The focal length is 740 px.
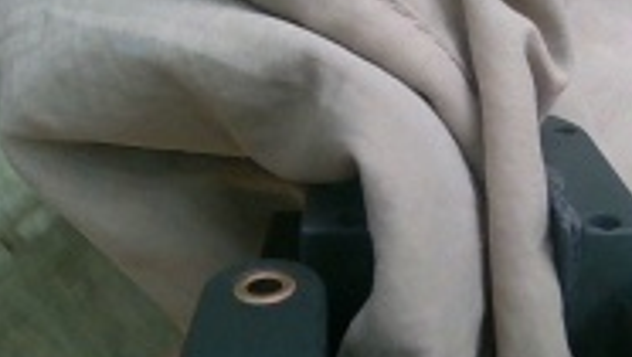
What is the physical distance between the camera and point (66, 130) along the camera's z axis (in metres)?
0.098

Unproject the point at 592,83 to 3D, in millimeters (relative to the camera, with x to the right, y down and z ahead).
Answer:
(54, -18, 138)

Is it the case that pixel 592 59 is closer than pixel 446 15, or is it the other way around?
pixel 446 15

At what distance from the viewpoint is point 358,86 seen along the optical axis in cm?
8.2

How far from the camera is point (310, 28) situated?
0.283 feet

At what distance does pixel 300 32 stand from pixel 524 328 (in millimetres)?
41

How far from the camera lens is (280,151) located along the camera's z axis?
8.8 cm

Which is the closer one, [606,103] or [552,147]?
[552,147]

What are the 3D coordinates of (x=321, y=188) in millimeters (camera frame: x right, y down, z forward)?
(1, 1, 87)

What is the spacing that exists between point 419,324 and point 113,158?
0.163 ft

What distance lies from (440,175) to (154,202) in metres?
0.042

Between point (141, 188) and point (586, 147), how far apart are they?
0.198ft

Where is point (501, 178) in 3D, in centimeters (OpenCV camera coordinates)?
(2.1, 0.0, 8.4)

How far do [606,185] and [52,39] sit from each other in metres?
0.070

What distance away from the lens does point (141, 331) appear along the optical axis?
11.11 inches

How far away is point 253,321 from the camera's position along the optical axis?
0.228 ft

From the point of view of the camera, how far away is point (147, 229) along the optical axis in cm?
10.4

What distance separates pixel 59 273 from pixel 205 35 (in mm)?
231

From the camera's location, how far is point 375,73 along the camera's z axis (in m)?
0.083

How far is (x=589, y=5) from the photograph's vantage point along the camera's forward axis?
0.142 metres

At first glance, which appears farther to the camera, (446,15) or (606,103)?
(606,103)
